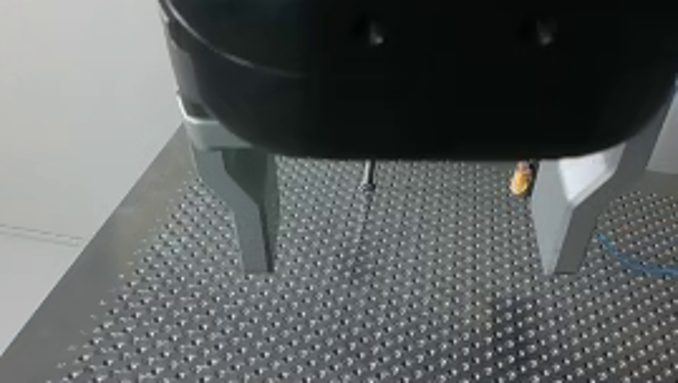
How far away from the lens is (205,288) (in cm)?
71.2

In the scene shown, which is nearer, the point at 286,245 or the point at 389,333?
the point at 389,333

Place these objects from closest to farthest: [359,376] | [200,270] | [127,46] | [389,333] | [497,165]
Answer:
[359,376] < [389,333] < [200,270] < [497,165] < [127,46]

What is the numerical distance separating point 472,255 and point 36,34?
3.686ft

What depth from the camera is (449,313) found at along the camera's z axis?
28.19 inches

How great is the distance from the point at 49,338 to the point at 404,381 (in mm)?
297

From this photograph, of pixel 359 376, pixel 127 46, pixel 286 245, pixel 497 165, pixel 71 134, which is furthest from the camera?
pixel 71 134

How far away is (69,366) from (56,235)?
51.18 inches

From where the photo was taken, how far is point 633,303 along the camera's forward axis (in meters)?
0.756

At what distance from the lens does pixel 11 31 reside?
1559 millimetres

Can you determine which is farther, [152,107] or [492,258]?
[152,107]

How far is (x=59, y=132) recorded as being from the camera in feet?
5.483

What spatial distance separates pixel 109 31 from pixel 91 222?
1.599 ft

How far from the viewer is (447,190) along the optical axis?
0.914 metres

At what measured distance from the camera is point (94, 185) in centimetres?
173.3

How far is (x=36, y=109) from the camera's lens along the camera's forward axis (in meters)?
1.651

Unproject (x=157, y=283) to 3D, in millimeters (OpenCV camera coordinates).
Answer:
(-169, 86, 713)

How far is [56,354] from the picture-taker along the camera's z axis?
0.623 m

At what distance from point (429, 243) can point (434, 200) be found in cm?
9.2

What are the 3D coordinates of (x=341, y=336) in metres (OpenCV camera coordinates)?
(0.002, 0.129, 0.674)

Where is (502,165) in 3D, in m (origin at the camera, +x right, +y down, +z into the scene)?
(0.211, -0.034, 0.984)

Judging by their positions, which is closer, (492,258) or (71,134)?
(492,258)

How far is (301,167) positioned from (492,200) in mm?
233
